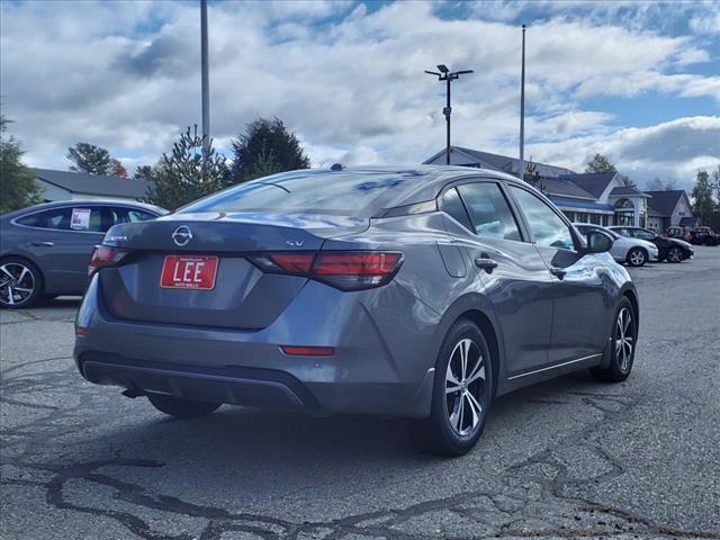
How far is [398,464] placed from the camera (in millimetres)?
3949

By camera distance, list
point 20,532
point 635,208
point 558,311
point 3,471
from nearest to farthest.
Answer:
point 20,532 < point 3,471 < point 558,311 < point 635,208

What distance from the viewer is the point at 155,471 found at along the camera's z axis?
3.87 m

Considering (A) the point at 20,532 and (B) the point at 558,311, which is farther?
(B) the point at 558,311

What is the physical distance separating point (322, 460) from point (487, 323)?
3.77ft

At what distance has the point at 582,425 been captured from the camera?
4.73 metres

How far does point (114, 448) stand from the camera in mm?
4285

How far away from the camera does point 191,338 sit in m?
3.56

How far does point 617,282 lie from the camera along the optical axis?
5965mm

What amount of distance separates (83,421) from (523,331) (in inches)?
109

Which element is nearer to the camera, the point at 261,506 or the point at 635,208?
the point at 261,506

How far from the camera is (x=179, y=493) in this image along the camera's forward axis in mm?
3553

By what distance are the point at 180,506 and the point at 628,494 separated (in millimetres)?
2003

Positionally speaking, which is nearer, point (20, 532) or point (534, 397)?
point (20, 532)

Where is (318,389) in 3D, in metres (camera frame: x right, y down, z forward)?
(-0.18, 0.53, 3.42)

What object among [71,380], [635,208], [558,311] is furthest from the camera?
[635,208]

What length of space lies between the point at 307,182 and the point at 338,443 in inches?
59.6

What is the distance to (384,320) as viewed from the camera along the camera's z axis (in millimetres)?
3529

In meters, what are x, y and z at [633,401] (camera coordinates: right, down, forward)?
(1.91, 0.91, 5.41)

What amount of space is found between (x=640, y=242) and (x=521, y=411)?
2477 cm

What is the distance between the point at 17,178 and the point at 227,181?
2621cm

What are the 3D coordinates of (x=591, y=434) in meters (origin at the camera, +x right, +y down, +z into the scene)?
(1.35, 0.96, 4.52)

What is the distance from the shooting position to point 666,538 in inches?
119
